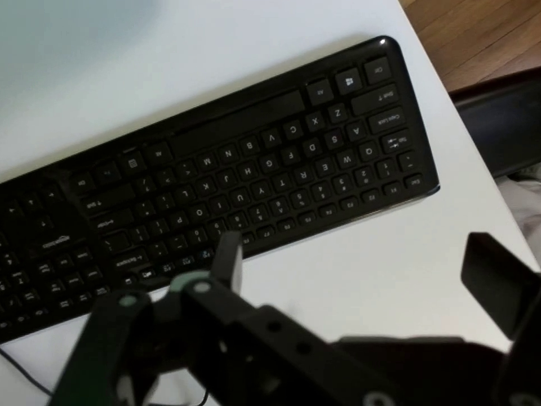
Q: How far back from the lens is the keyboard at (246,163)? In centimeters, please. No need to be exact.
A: 34 cm
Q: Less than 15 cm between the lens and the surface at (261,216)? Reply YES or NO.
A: NO
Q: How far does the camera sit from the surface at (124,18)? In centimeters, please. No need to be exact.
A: 33 cm
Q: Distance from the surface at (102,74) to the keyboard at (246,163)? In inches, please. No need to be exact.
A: 5 in
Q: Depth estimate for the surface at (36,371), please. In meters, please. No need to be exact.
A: 0.43 m
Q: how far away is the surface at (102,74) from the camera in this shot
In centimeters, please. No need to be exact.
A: 34 cm
